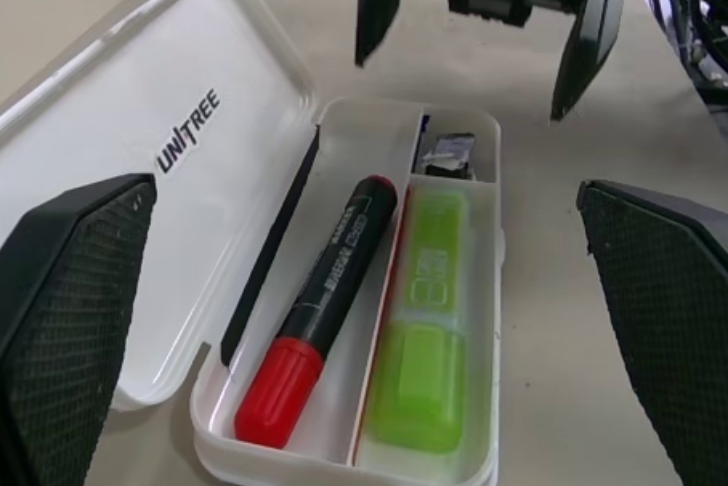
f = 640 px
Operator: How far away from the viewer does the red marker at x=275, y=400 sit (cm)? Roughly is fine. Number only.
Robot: 19
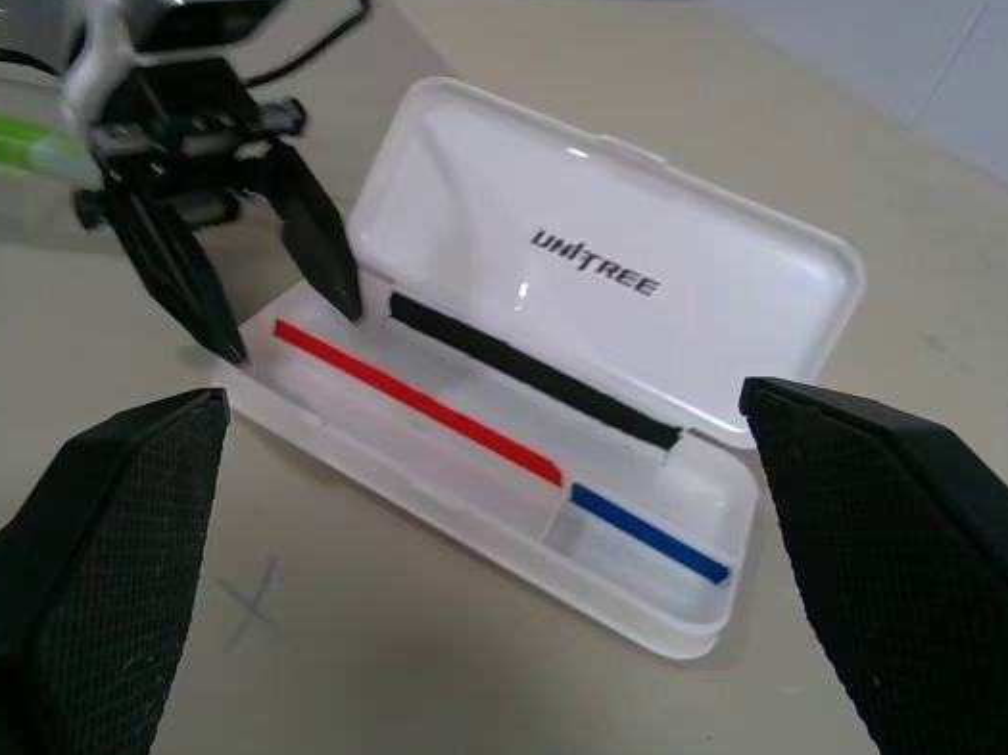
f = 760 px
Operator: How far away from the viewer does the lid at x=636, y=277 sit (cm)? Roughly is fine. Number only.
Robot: 29
